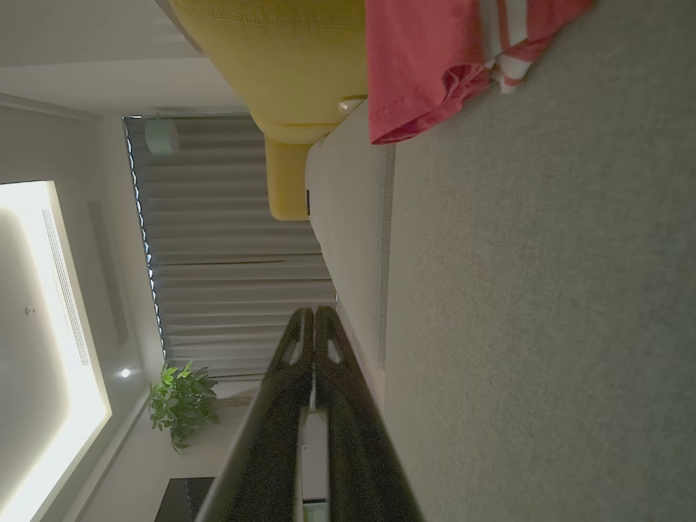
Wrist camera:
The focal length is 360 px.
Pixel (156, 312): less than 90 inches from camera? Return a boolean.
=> false
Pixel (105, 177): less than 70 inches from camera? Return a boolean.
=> false
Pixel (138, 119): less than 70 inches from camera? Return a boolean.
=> false
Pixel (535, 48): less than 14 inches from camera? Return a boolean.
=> true
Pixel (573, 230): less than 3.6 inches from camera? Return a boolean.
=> false
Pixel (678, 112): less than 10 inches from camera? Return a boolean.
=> true
